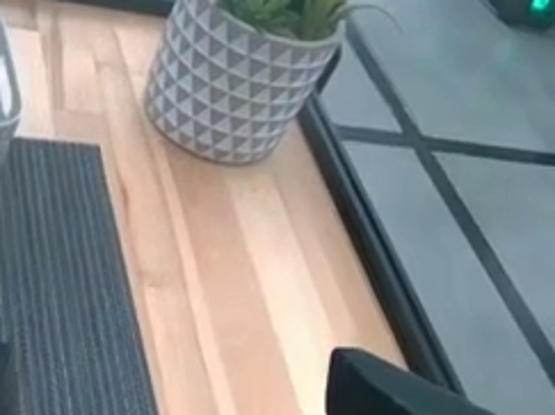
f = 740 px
[request] Quick one: depth of pixel (540, 256)? Tell me briefly.
[reply] Looks like 7.6 ft.
[request] Depth reading at pixel (483, 156)? Tell me briefly.
[reply] Roughly 8.7 ft.
[request] Which of pixel (467, 263) and pixel (268, 78) is the camera farther from? Tell me briefly.
[reply] Pixel (467, 263).
[request] depth of pixel (441, 279)
Answer in a sentence.
[reply] It's roughly 6.9 ft from the lens.
[request] Pixel (471, 204): how much farther than pixel (181, 272)? Tell me briefly.
[reply] Something like 6.1 ft.
[request] Between pixel (268, 78) and pixel (441, 279), what's the distance? Answer in a sentence.
[reply] They're about 5.2 ft apart.
